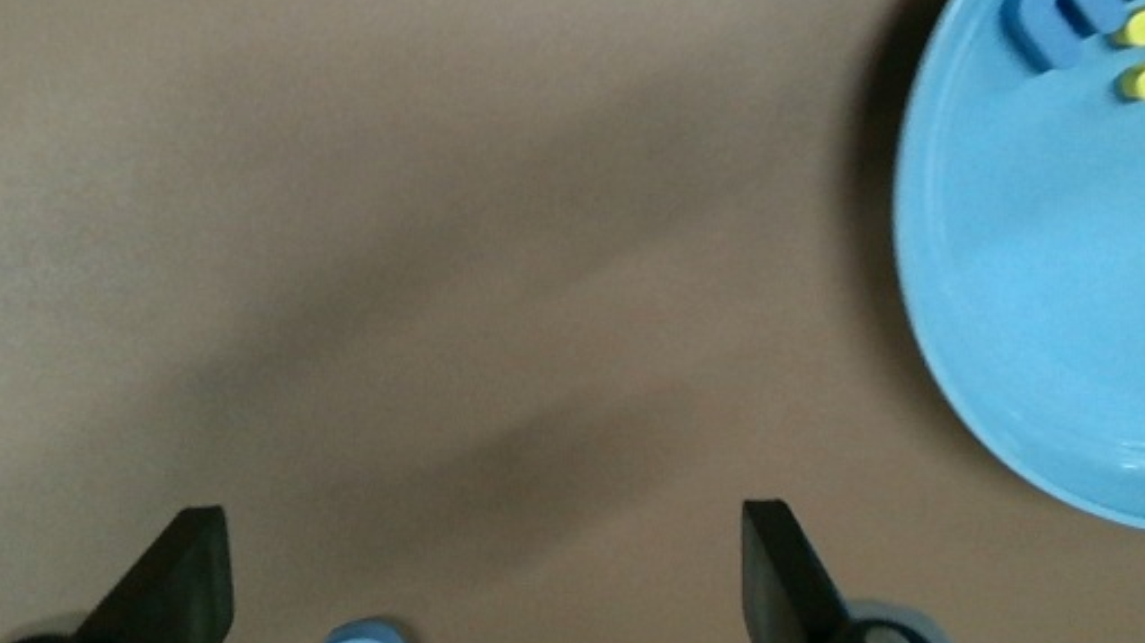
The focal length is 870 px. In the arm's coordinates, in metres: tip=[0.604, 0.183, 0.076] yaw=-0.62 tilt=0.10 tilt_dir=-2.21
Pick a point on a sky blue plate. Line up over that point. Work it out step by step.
Sky blue plate: pixel (1076, 223)
Spot straight below the gripper: (502, 353)
Gap right in the picture ≈ 0.154 m
Gap up in the picture ≈ 0.035 m
Picture right, in the arm's axes = (cos(yaw), sin(yaw)) = (cos(-0.62), sin(-0.62)) = (0.814, -0.581)
Picture up, in the arm's axes = (-sin(yaw), cos(yaw)) = (0.581, 0.814)
Move = gap right × picture right + gap up × picture up = 0.154 × (0.814, -0.581) + 0.035 × (0.581, 0.814) = (0.146, -0.061) m
Goal = tip + move = (0.604, 0.183) + (0.146, -0.061) = (0.750, 0.122) m
Length of the move = √(0.146² + (-0.061)²) = 0.158 m
Lined up before moving (within 0.02 m)? 0.158 ≥ 0.02, so no
